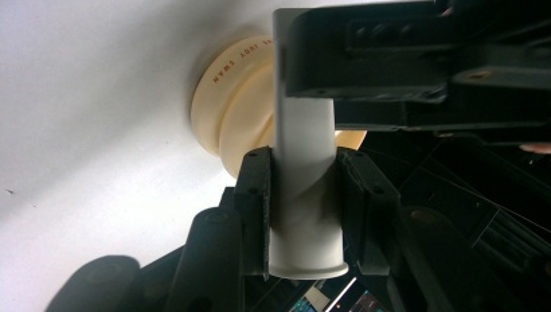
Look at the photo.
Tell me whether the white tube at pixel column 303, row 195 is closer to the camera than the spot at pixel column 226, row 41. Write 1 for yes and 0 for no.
1
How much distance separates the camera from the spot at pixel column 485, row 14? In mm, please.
62 mm.
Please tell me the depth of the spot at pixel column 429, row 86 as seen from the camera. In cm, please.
7.2 cm.
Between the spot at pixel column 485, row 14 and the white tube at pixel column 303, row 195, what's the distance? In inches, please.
2.4 in.
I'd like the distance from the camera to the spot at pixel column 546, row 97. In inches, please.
4.0 in.
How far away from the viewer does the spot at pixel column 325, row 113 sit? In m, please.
0.091 m.
